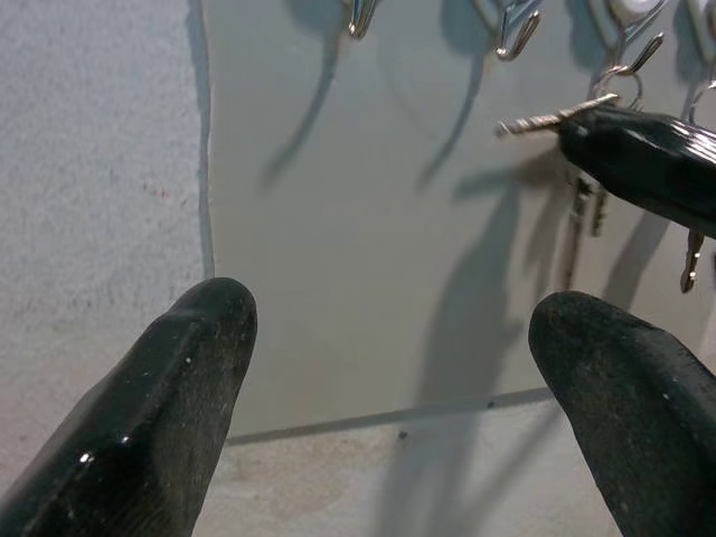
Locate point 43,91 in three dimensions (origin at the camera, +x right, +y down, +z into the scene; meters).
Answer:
(-0.095, -0.053, 0.135)

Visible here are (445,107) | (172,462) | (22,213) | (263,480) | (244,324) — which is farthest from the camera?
(263,480)

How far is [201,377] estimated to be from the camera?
0.231 feet

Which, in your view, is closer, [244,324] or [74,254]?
[244,324]

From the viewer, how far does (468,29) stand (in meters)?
0.170

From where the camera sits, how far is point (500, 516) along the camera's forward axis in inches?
10.55

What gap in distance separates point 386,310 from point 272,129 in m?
0.087

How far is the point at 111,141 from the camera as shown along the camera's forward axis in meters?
0.145

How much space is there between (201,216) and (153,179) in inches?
0.76

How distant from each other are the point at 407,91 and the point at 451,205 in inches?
1.94

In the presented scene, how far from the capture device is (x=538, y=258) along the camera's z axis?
0.214m

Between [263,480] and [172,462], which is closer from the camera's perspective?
[172,462]

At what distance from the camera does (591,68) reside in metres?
0.192

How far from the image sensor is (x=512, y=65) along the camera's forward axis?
180 mm

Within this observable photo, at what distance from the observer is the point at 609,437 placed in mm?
75

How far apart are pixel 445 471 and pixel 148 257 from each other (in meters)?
0.184

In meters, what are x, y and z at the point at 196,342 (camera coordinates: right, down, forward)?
(-0.025, 0.012, 0.070)

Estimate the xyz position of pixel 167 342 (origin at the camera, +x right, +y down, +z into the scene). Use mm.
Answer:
(-29, 11, 69)

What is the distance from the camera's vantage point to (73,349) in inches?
6.27

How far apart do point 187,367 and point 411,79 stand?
0.140 meters

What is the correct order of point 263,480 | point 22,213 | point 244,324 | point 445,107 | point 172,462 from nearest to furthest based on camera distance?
point 172,462 < point 244,324 < point 22,213 < point 445,107 < point 263,480

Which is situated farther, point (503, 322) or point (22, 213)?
point (503, 322)
